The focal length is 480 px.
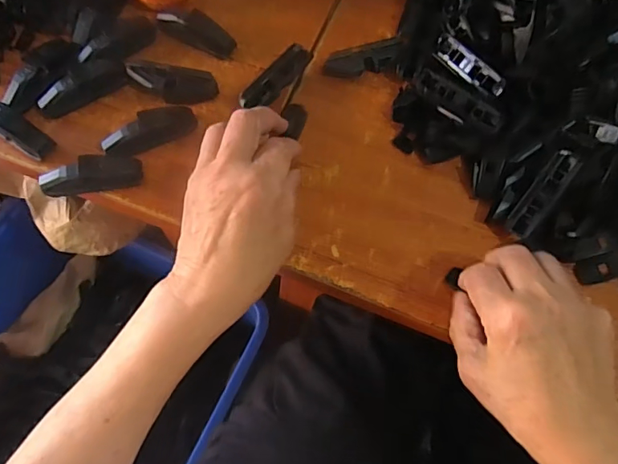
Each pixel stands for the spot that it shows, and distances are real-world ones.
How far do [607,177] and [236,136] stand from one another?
0.284 metres

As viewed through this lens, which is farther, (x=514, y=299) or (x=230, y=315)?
(x=230, y=315)

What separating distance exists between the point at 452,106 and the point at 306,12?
171mm

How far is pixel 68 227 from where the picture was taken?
1.771 ft

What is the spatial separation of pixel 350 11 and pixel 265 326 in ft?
1.277

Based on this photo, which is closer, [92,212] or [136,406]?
[136,406]

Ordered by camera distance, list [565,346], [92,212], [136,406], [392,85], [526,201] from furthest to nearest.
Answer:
1. [92,212]
2. [392,85]
3. [526,201]
4. [136,406]
5. [565,346]

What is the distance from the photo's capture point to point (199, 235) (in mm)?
307

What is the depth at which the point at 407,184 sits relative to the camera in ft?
1.273

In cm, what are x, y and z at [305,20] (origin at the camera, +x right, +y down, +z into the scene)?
(-0.3, -19.7, 44.6)

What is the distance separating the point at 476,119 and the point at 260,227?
0.202 metres

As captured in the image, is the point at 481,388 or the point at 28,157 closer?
the point at 481,388

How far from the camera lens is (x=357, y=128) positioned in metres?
0.402

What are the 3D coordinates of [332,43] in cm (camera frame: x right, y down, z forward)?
(2.1, -17.0, 43.2)

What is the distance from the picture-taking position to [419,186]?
15.26 inches

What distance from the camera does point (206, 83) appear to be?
39.1 cm

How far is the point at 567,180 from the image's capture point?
1.164 ft

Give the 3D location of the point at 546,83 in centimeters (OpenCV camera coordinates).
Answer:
(18.4, -11.6, 37.1)

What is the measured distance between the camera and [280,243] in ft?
1.052

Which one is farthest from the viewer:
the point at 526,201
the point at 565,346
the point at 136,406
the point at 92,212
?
the point at 92,212

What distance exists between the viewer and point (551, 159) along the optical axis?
0.366 m

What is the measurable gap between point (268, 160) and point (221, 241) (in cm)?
6.0
